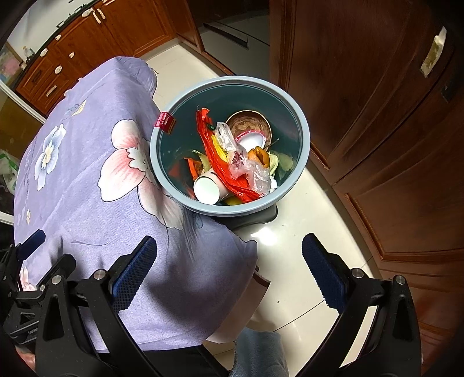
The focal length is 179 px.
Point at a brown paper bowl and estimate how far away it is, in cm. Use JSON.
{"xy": [249, 126], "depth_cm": 36.0}
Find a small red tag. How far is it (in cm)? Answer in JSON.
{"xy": [165, 123], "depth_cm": 26.5}
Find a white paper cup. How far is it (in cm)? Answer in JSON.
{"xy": [207, 190], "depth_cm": 29.8}
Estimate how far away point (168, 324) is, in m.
0.125
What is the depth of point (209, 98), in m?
0.300
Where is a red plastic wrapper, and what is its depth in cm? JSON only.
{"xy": [220, 171], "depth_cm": 28.6}
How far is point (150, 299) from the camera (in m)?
0.135
